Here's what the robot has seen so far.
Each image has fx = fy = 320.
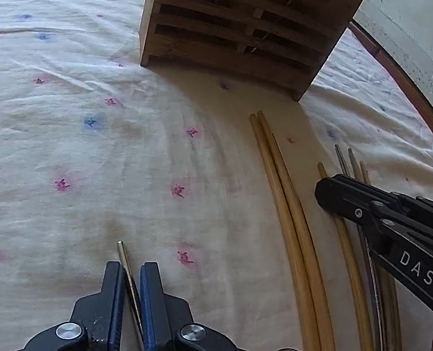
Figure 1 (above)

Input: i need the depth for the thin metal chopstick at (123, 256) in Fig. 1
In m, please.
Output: 0.125
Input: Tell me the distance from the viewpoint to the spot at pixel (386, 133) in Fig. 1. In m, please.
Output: 0.316
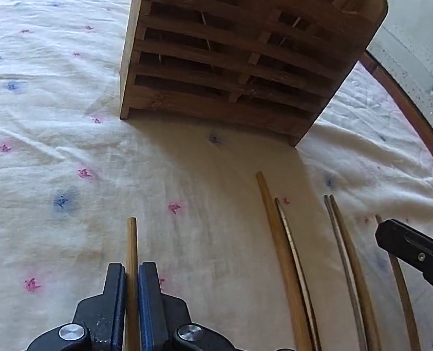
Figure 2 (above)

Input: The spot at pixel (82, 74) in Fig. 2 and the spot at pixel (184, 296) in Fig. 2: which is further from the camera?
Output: spot at pixel (82, 74) in Fig. 2
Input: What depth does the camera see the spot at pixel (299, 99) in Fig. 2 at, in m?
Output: 0.213
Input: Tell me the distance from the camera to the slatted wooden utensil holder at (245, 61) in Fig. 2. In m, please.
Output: 0.180
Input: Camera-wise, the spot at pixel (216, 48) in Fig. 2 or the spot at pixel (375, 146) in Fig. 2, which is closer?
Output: spot at pixel (216, 48) in Fig. 2
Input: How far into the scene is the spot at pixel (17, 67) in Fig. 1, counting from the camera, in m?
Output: 0.166
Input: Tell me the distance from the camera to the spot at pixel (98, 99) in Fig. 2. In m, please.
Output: 0.194
